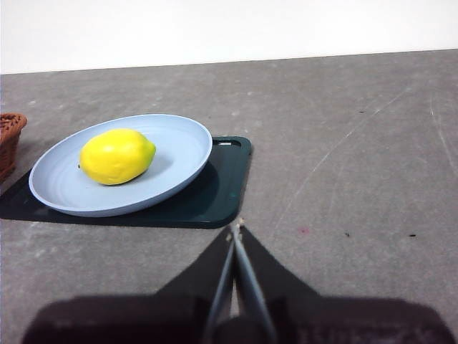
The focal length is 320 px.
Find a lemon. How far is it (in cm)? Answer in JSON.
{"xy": [117, 155], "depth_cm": 32.7}
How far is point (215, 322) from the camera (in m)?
0.083
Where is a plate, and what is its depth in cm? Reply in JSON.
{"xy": [59, 184], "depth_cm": 35.6}
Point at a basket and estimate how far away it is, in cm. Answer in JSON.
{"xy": [13, 122], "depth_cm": 39.4}
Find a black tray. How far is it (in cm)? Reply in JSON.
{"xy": [207, 203], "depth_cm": 32.1}
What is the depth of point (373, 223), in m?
0.287
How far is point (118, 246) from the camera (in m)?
0.291
